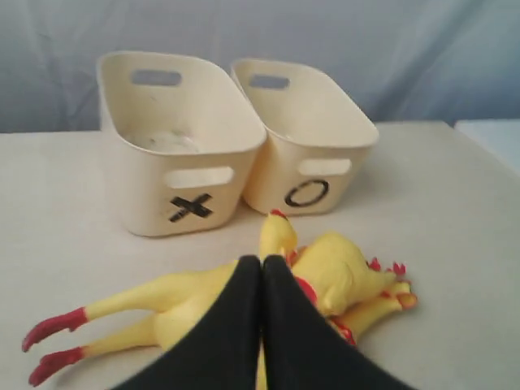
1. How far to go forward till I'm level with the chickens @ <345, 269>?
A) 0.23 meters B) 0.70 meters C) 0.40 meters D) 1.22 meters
A
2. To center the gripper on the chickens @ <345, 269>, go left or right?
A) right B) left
A
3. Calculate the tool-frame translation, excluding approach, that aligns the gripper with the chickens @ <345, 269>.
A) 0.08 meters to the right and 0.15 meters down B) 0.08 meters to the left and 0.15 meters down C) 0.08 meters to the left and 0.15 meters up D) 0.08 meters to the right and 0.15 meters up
A
